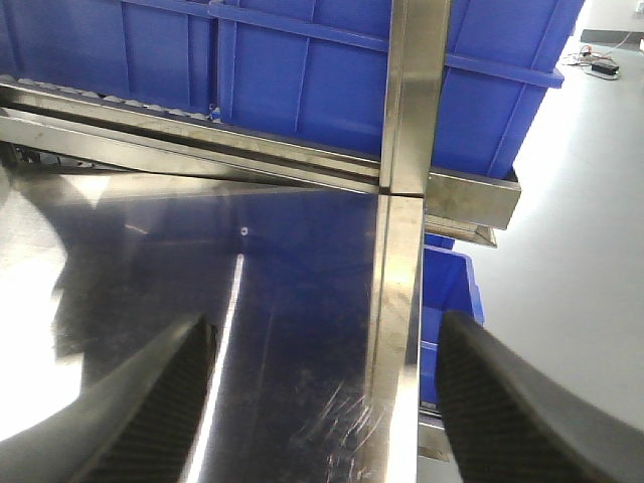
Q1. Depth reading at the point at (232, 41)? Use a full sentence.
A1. Along the camera's viewing axis, the point at (232, 41) is 27.2 inches out.

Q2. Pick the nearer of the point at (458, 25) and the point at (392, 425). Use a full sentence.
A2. Measured from the camera, the closer of the point at (458, 25) and the point at (392, 425) is the point at (392, 425).

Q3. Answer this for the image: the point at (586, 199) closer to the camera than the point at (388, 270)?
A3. no

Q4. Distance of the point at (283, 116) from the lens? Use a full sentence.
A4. The picture puts the point at (283, 116) at a depth of 29.1 inches.

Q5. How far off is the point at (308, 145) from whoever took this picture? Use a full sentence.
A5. The range from the camera to the point at (308, 145) is 28.0 inches.

